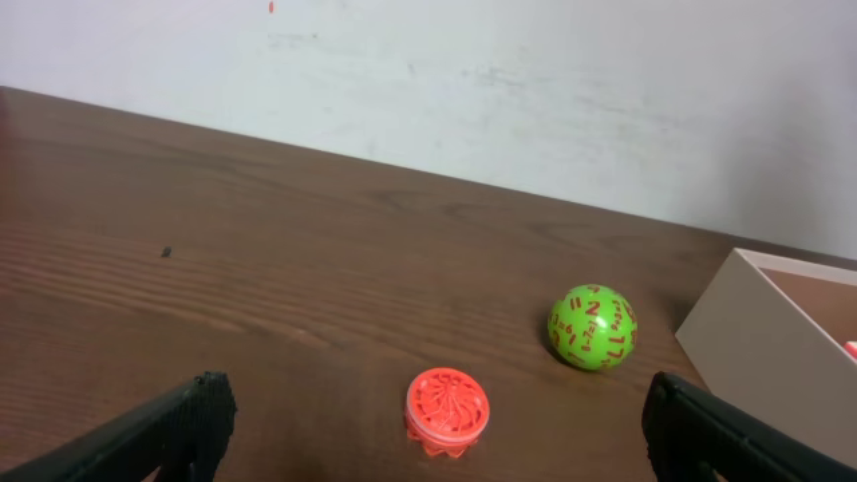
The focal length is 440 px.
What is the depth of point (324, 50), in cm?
51.3
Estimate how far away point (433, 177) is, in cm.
59.9
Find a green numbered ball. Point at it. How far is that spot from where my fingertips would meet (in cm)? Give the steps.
Where the fingertips would meet: at (427, 396), depth ≈ 9.5 cm
Green numbered ball: at (593, 319), depth ≈ 31.6 cm
Forward = object depth - fingertip depth = 31.6 - 9.5 = 22.1 cm
Right of the fingertips ≈ 11.9 cm
Down from the fingertips ≈ 2.3 cm
Distance = √(forward² + right² + down²) = √(22.1² + 11.9² + 2.3²) = 25.2 cm
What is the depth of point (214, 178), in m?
0.477
